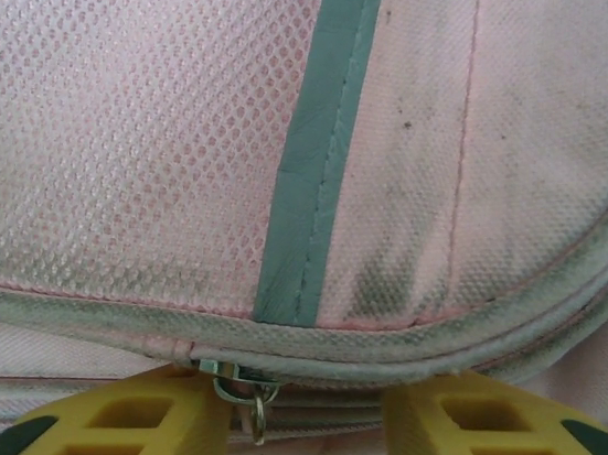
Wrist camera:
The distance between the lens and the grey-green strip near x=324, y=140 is 0.07 m.
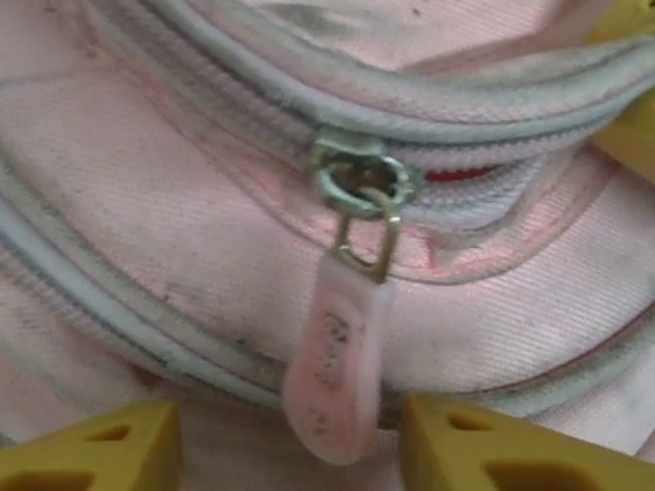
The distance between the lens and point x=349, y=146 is 0.08 m.
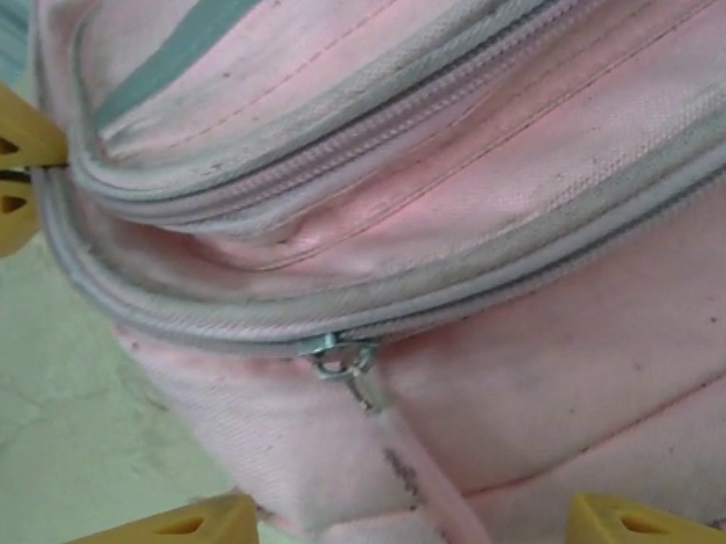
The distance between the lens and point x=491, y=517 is 0.11 m.
